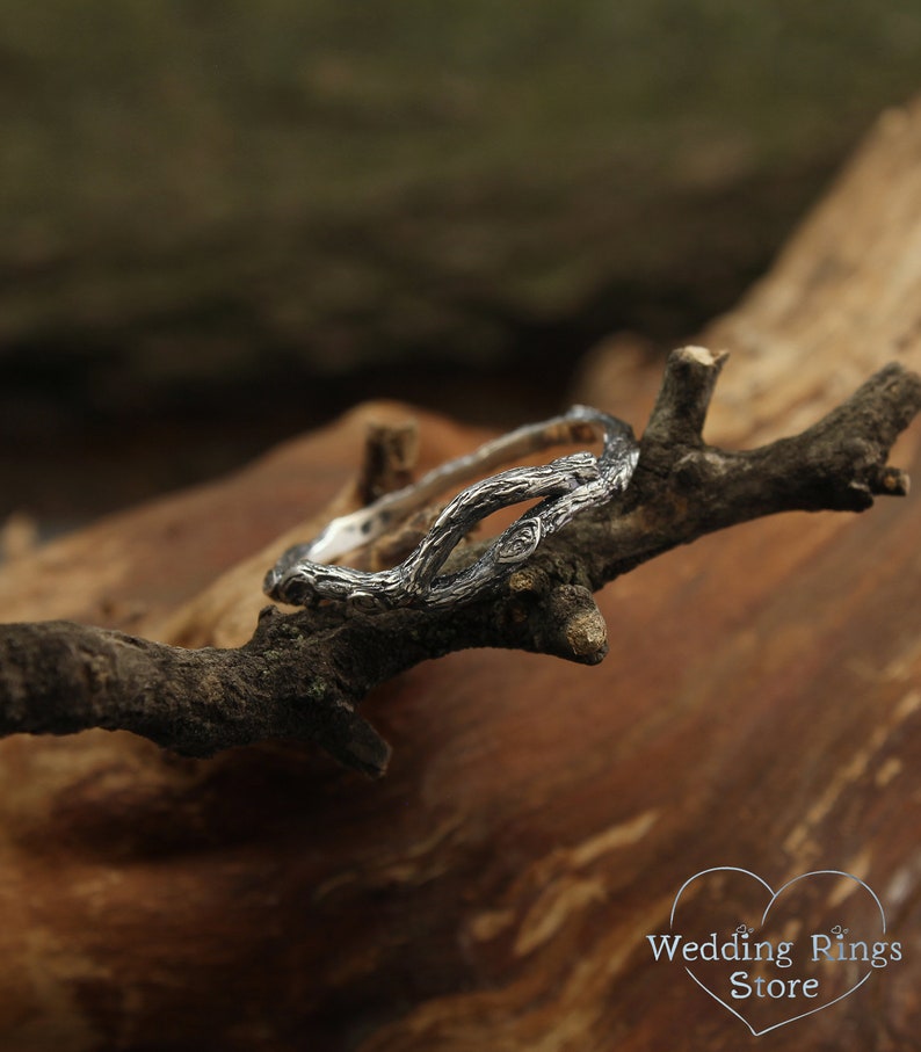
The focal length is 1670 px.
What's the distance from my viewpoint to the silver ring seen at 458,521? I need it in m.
0.083 m

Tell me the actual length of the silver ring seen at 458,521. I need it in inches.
0.8 in

